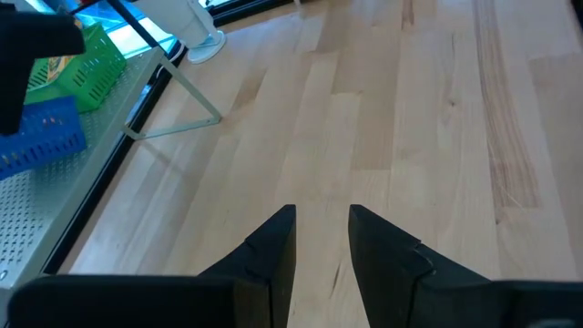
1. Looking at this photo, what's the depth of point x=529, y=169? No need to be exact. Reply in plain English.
Around 27 cm.
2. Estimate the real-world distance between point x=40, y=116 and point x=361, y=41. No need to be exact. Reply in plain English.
Best guess: 43 cm.
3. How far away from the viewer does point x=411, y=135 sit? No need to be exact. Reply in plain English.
It's roughly 34 cm from the lens.
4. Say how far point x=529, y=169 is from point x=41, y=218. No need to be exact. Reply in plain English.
Best guess: 47 cm.
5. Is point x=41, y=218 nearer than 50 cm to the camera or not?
yes
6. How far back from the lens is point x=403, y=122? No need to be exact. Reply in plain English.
Approximately 35 cm.
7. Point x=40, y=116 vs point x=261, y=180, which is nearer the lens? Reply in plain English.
It looks like point x=40, y=116 is nearer.
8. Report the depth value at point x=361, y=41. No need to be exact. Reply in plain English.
Its depth is about 47 cm.
